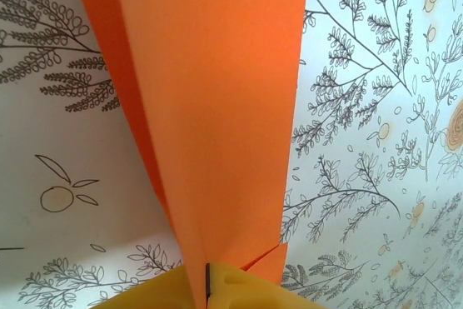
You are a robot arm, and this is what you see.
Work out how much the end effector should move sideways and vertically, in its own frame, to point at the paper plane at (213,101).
0.003 m to the right, then 0.044 m up
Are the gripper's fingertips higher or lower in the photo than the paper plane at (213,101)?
lower
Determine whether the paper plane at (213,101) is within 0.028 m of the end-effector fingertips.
nope
